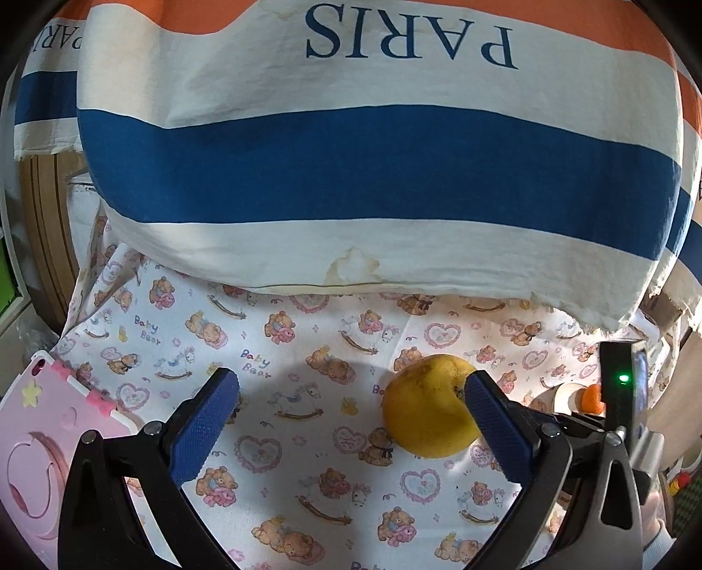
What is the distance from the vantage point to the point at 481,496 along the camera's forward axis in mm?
164

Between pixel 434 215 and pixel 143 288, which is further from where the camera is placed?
pixel 143 288

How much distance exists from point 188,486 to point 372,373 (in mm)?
196

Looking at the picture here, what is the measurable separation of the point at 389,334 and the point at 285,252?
0.465 feet

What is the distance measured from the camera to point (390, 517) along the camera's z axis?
0.146 metres

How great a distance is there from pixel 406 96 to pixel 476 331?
21.4 cm

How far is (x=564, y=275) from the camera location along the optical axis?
0.397ft

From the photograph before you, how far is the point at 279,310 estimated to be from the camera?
24.4 centimetres

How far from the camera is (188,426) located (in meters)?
0.066

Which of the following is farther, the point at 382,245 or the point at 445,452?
the point at 445,452

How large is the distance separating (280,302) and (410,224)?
147mm

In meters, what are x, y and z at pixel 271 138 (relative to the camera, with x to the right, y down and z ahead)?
(-0.042, -0.084, 0.125)

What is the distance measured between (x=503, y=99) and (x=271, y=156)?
13.3 cm

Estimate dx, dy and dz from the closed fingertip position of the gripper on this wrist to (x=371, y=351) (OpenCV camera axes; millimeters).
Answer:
(22, 23, 127)

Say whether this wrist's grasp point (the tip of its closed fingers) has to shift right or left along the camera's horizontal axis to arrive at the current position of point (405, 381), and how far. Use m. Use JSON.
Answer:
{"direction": "right", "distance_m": 0.042}

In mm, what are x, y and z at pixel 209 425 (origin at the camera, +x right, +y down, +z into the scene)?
(-51, 48, 80)

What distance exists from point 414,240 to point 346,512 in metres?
0.189

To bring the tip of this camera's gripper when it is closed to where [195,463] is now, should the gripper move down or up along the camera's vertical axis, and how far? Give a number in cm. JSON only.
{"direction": "down", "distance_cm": 2.1}

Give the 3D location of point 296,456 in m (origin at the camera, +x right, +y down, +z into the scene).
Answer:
(-0.040, 0.125, 0.176)

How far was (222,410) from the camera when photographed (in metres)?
0.092

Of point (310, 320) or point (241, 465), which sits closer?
point (241, 465)

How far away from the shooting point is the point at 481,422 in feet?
0.297

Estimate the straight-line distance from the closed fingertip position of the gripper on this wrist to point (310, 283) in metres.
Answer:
0.050

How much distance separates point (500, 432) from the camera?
7.4 cm

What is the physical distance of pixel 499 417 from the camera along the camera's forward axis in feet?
0.251

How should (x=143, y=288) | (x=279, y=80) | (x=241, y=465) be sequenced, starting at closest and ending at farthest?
(x=279, y=80)
(x=241, y=465)
(x=143, y=288)

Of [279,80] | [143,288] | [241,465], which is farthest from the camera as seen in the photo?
[143,288]
